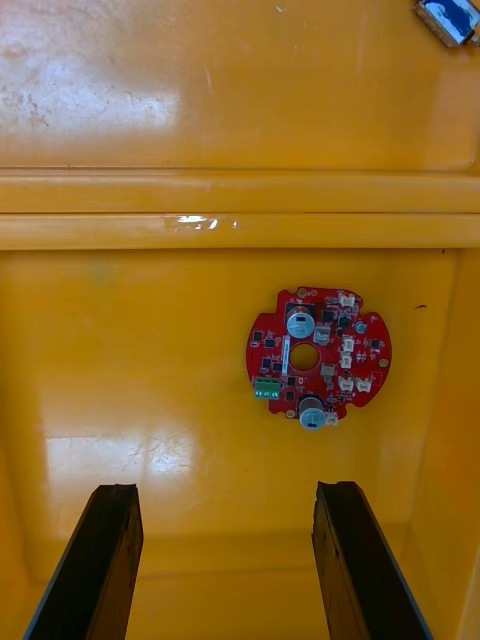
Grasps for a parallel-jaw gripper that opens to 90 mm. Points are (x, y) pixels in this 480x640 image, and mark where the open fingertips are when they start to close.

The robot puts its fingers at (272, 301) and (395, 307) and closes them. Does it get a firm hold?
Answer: Yes

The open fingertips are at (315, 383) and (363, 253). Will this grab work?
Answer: No

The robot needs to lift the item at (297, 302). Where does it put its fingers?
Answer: [[248, 368], [368, 408]]

